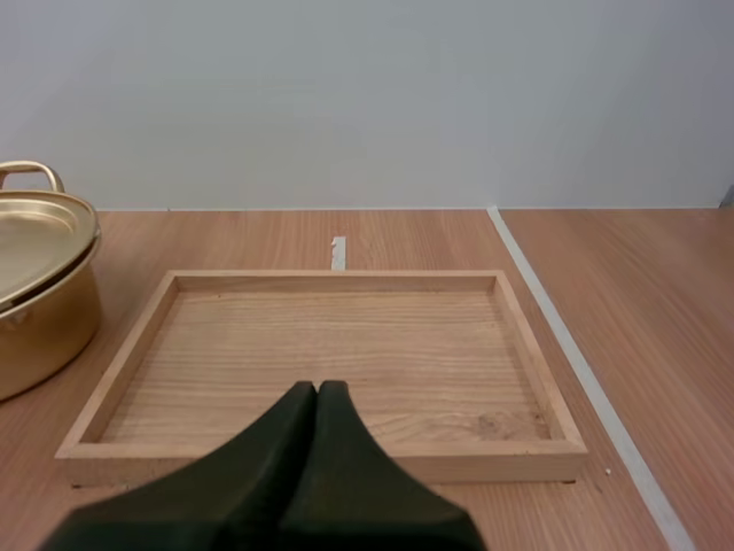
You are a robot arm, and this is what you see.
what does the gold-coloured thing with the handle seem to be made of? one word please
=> metal
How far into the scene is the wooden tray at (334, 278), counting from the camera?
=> 34.0 cm
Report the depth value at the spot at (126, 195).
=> 46.6 cm
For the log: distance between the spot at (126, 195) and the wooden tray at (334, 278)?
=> 27.6 cm
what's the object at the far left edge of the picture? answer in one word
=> pot
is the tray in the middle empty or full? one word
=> empty
